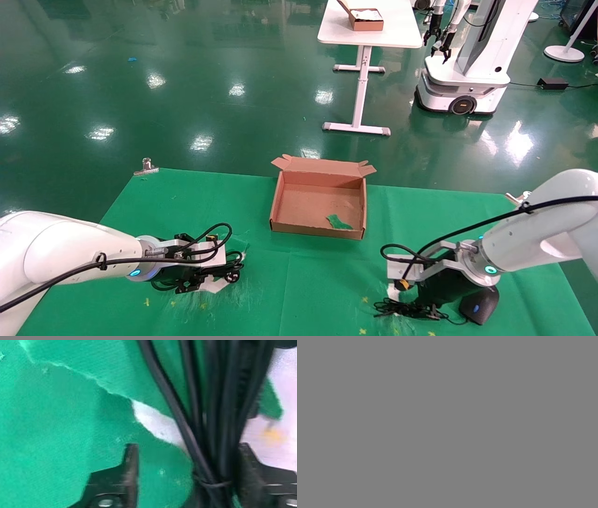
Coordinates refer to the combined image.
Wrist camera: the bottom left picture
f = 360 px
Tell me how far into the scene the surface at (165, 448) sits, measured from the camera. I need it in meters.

It's about 0.189 m away.

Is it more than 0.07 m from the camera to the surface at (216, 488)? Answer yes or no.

yes

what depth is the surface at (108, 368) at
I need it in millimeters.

159 mm.

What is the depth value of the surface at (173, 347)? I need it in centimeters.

I'd say 15.5 cm.

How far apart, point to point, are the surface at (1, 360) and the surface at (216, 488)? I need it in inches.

Roughly 6.0 in.

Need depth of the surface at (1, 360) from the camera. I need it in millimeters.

About 221 mm.

